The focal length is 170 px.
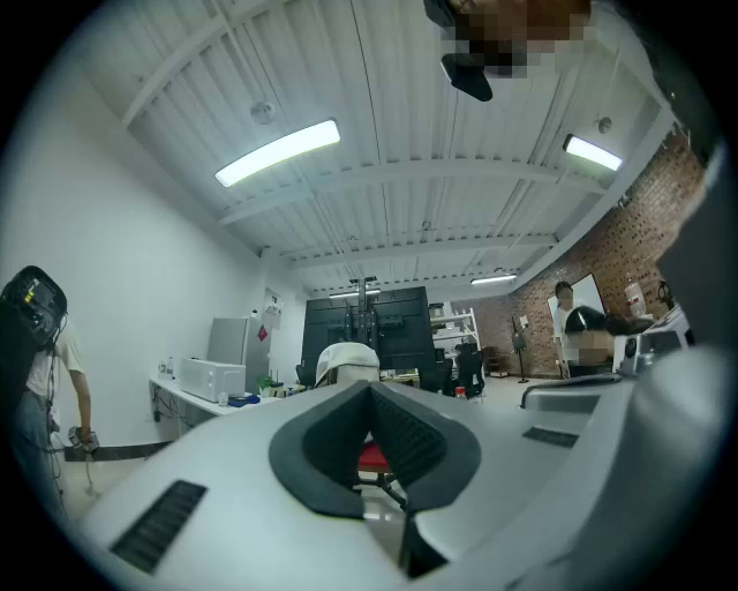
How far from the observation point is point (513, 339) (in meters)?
4.161

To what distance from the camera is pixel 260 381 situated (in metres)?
1.337

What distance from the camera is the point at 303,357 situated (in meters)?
1.642

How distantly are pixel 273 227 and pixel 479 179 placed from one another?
3160 mm

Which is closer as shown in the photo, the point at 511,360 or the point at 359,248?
the point at 359,248

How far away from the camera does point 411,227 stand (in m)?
2.865

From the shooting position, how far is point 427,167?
1.691m

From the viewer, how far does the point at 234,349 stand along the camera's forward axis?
1.658m

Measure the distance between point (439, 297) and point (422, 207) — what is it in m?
3.095

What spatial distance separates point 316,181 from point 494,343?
6.180 meters

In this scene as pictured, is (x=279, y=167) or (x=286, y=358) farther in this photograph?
(x=286, y=358)

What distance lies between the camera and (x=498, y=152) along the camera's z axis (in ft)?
4.956

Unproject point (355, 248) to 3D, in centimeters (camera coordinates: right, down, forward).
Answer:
(-26.8, -86.2, 336.6)

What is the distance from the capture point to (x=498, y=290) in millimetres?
4725

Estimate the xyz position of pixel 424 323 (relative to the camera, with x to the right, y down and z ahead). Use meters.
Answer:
(0.501, 0.284, 1.519)

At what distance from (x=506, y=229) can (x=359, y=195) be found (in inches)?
116.92

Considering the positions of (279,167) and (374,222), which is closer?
(279,167)

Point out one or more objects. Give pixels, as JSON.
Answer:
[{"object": "backpack", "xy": [347, 364]}]
